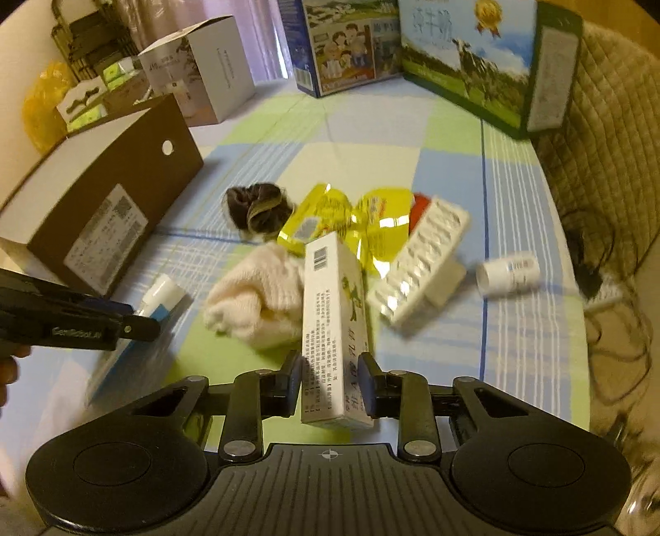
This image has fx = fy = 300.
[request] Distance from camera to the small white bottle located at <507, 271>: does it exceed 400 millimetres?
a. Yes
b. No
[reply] b
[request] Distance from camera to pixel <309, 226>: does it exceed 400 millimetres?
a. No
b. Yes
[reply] a
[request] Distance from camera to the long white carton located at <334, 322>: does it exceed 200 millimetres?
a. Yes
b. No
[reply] b
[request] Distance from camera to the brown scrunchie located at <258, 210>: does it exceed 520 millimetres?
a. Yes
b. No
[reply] b
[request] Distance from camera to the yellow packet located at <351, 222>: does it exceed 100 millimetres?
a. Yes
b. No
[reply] a
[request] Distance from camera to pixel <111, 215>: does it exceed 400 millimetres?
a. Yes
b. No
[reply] b
